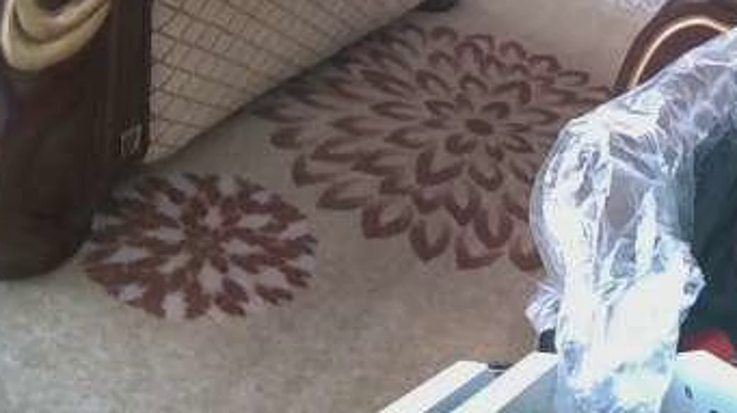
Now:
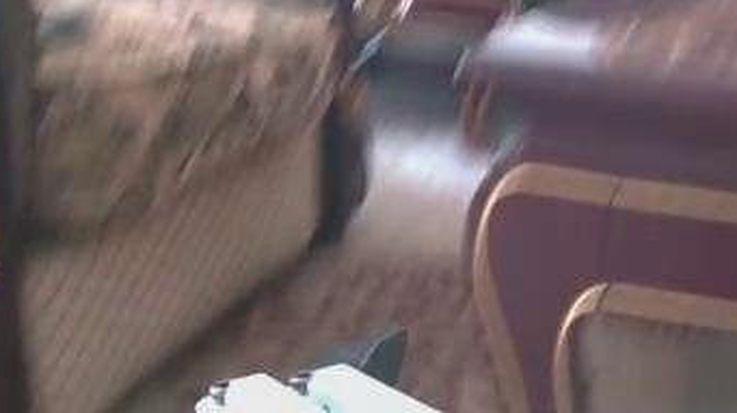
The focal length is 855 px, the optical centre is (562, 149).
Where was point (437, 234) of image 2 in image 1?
[552, 19]
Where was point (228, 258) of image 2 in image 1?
out of view
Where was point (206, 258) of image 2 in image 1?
out of view
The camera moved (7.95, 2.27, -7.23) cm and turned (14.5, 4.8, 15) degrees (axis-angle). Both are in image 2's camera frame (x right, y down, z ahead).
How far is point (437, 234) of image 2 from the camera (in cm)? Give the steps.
In image 1: (552, 19)
Lens distortion: small
With the camera's turn undone = (552, 19) rotated by (-14.5, -4.8, -15) degrees = (476, 251)
Parallax in x = 476 − 437 = 39 px
Pixels from centre = 476 − 562 = -86 px
Depth = (focal length × move right − pixels from centre × move ahead) / parallax = (855 × 7.95 − (-86) × (-7.23)) / 39 = (6797.25 − 621.78) / 39 = 6175.47 / 39 = 158.3 cm
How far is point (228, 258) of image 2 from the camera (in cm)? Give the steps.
In image 1: out of view, so can't triangulate
Depth by eye ≈ 111.1 cm
